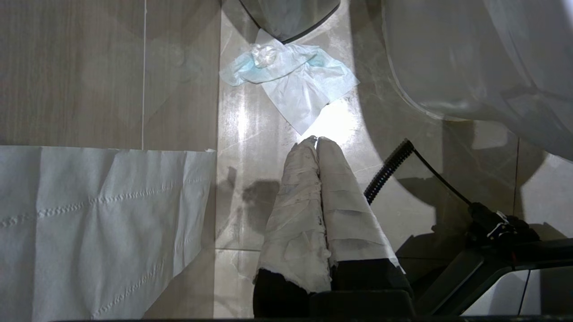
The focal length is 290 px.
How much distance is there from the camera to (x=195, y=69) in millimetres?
479

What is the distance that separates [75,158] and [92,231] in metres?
0.035

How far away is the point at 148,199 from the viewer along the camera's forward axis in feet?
0.561

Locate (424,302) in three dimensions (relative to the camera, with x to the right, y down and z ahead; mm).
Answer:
(202, 199, 416)

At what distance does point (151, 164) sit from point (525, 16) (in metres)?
0.277

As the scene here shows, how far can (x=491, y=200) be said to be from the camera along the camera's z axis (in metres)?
0.594

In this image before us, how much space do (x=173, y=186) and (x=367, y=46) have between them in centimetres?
53.4

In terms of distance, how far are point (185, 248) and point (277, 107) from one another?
413mm

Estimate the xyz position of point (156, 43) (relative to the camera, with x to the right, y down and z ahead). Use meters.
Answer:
(-0.158, -0.150, 0.352)

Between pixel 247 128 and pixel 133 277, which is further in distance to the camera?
pixel 247 128

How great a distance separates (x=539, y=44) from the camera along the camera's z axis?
0.202 metres

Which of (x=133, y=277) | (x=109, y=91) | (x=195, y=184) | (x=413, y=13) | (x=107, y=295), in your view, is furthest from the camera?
(x=413, y=13)

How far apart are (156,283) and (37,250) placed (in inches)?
4.01

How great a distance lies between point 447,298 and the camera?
38.0cm

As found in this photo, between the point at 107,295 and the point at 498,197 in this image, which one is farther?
the point at 498,197

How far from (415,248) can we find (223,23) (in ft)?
2.045

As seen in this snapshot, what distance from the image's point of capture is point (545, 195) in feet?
1.930

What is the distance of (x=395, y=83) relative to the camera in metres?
0.597

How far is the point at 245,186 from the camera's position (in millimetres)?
603

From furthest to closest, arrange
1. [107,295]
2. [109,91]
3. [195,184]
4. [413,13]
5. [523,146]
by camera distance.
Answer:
1. [523,146]
2. [413,13]
3. [109,91]
4. [195,184]
5. [107,295]

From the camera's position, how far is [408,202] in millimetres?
600

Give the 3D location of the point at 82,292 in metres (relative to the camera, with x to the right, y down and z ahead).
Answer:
(-0.088, 0.055, 0.124)

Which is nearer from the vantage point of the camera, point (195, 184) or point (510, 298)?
point (195, 184)
